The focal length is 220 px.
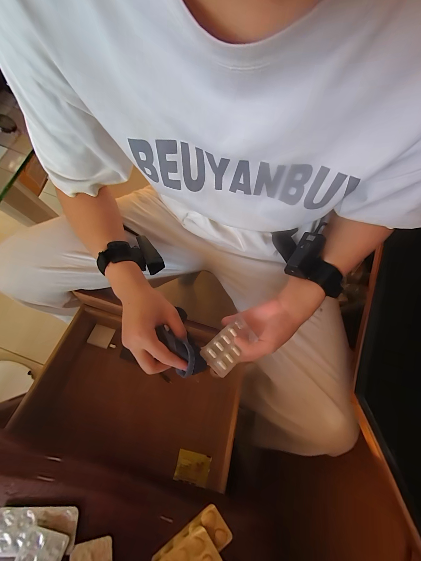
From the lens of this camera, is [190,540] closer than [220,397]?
Yes

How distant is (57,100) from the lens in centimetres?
22.2

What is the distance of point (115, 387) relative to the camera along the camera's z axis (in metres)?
0.50

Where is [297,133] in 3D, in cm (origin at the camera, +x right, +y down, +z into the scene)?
(7.7, -13.1, 19.8)

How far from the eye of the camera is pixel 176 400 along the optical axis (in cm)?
52.8

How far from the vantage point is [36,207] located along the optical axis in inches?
25.52

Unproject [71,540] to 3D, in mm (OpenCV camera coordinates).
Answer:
(-160, 299, 256)

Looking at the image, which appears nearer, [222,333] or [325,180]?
[325,180]

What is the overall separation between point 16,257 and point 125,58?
1.142 ft

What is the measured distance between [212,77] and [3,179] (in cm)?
54.6

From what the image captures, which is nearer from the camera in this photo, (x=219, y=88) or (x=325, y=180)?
(x=219, y=88)

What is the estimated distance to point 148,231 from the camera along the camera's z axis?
1.366ft

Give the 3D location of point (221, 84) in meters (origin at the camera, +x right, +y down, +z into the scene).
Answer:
(0.009, -0.158, 0.179)

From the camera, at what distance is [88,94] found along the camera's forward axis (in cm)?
20.5

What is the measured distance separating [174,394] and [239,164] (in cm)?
50.8

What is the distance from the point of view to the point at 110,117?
22.1 cm

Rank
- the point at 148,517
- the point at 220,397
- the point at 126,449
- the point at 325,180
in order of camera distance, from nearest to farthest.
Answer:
the point at 325,180 < the point at 148,517 < the point at 126,449 < the point at 220,397

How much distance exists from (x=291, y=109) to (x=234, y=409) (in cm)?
46.9

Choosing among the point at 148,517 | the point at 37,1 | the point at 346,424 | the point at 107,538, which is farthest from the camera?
the point at 346,424

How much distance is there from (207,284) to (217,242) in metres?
0.41

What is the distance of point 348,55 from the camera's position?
0.15 m

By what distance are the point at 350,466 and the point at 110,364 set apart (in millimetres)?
510

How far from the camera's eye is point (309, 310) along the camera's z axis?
0.32 m
